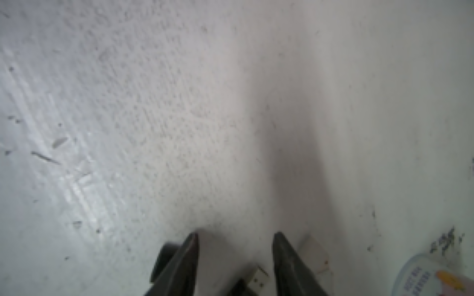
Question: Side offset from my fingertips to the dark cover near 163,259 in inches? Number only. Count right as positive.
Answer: -1.6

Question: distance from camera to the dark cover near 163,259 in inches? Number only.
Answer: 3.6

